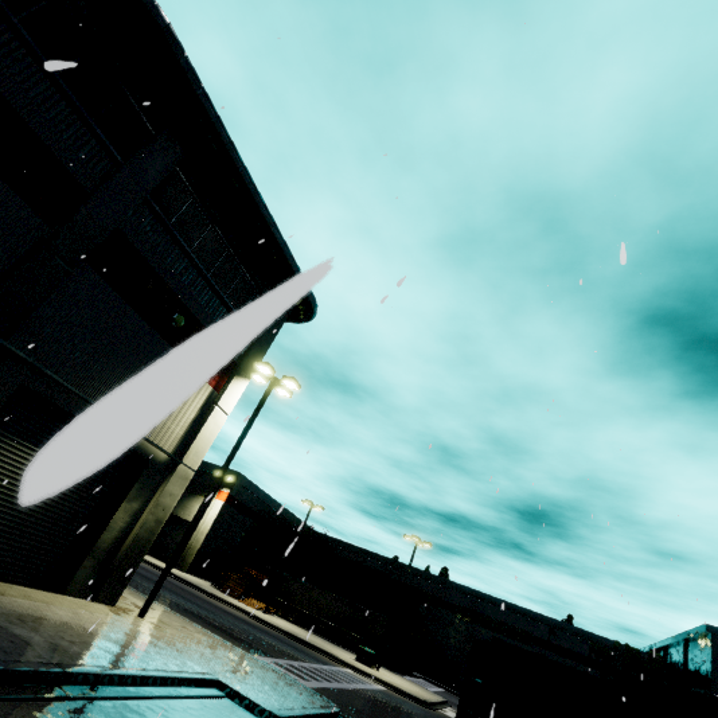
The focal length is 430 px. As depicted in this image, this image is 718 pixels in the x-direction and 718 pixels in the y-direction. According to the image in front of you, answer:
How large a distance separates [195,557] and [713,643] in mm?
54471

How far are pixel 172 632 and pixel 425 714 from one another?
55.1ft

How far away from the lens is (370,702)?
19.3 metres

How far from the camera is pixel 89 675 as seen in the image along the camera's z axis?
787cm

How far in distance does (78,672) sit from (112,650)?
236 cm

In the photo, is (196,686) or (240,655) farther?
(240,655)

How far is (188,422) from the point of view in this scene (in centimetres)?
1625

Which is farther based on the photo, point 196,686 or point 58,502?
point 58,502

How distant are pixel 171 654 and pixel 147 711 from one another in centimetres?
388

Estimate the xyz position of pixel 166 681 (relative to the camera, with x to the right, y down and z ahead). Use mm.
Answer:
(-4350, 7266, 9541)

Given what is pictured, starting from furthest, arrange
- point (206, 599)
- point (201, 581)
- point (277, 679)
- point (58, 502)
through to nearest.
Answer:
point (201, 581), point (206, 599), point (277, 679), point (58, 502)

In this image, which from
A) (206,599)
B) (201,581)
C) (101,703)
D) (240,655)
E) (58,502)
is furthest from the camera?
(201,581)

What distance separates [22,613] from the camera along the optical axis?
9501 millimetres

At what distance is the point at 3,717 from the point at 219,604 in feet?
96.5

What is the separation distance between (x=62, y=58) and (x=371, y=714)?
2401 centimetres

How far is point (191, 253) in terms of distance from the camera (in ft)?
50.6

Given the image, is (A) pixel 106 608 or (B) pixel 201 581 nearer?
(A) pixel 106 608

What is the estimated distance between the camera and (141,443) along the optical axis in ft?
47.8

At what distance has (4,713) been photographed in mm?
6015

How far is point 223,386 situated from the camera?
17.5 m

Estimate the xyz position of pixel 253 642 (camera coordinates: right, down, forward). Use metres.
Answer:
(-5.37, 14.41, 21.53)

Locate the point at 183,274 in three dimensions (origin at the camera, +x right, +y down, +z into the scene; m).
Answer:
(-6.14, -2.92, 15.22)

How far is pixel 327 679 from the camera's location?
20217 millimetres
